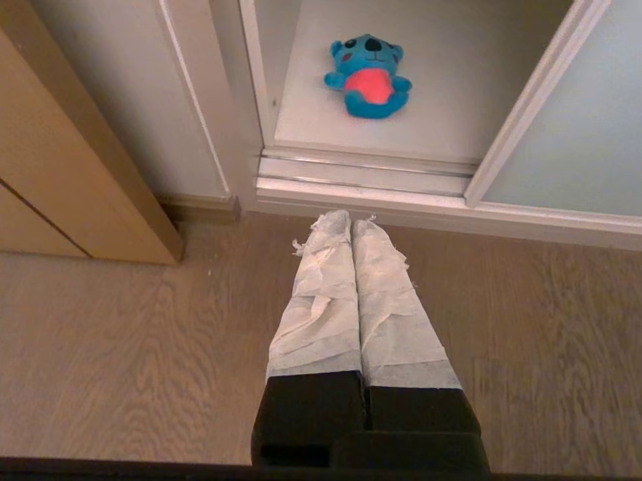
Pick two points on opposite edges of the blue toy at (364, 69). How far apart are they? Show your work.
Physical size: about 15.0 cm
Endpoints: (357, 37), (376, 118)
Size in the image = sqrt((376 - 357)^2 + (118 - 37)^2) = 83 px
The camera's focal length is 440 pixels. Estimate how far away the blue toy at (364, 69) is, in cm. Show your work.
Depth = focal length * physical size / size in the image = 440 * 15.0 / 83 = 79.5 cm
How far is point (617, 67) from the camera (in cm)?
47.3
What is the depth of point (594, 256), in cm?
73.8
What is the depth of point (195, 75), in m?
0.523
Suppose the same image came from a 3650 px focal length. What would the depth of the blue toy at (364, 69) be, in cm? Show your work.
Depth = focal length * physical size / size in the image = 3650 * 15.0 / 83 = 659.6 cm
